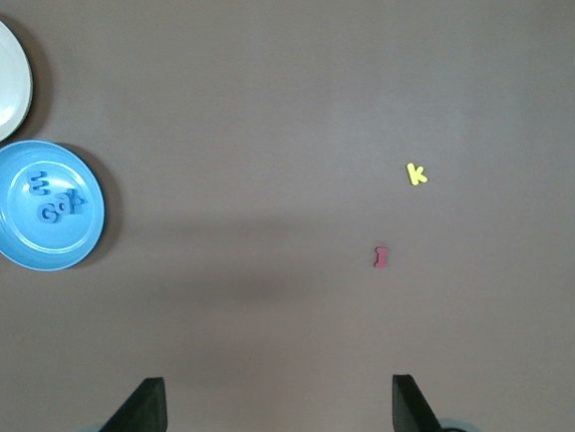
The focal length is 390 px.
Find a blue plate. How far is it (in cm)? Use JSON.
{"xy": [42, 195], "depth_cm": 59.4}
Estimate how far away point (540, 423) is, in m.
0.634
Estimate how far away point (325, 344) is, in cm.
62.4
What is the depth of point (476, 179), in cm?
57.2
